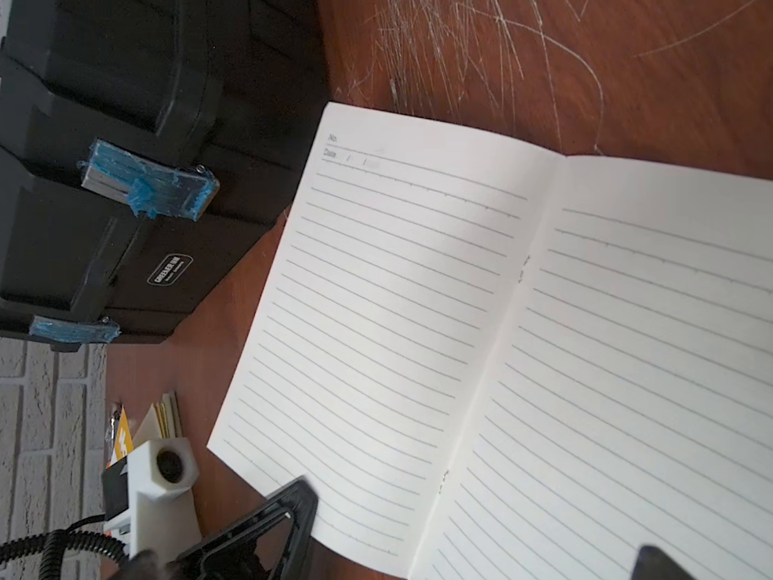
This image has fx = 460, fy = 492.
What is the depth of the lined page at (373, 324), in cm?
21.8
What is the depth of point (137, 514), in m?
0.267
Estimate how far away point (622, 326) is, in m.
0.169
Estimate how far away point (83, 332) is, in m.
0.455
